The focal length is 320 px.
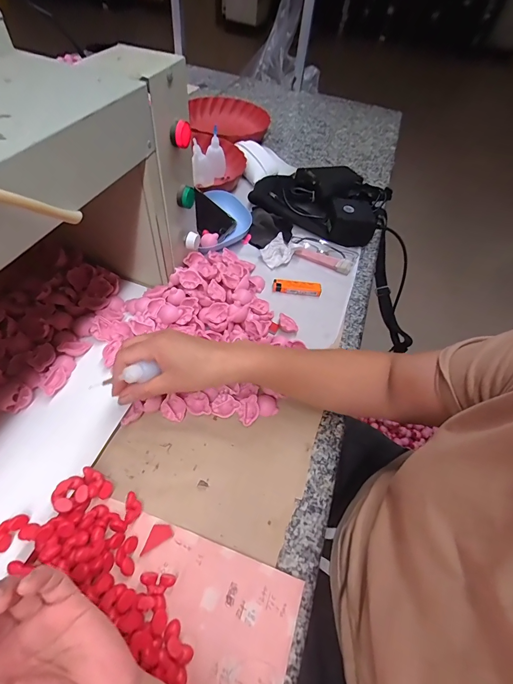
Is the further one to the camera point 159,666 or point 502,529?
point 159,666

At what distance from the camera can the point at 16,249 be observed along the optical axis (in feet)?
0.76

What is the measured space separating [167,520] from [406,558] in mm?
227

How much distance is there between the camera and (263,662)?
281 mm

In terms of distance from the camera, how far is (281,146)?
902mm

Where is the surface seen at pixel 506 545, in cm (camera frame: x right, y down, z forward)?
(15.8, 12.9, 20.5)

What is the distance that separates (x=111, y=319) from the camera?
17.55 inches

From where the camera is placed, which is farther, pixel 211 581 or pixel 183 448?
pixel 183 448

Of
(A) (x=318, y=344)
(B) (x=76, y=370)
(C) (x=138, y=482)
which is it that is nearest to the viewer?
(C) (x=138, y=482)

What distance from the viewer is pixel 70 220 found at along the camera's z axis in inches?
10.21

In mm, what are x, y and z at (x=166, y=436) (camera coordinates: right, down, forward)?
(-108, 114, 390)

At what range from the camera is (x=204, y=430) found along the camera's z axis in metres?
0.40

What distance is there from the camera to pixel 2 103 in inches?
9.92

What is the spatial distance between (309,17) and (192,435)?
1.46m

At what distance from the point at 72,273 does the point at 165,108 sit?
25.7 cm

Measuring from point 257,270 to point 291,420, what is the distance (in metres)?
0.28

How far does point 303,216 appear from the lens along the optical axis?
66.1 cm

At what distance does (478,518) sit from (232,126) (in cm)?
107.9

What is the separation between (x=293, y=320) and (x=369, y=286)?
17.9cm

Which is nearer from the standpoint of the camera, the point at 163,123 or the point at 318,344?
the point at 163,123

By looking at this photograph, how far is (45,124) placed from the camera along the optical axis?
0.790 ft

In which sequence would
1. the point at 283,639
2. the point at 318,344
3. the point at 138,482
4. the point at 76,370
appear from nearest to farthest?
the point at 283,639 → the point at 138,482 → the point at 76,370 → the point at 318,344

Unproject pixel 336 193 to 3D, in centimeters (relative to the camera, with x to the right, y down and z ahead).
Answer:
(17.2, -32.0, 69.8)
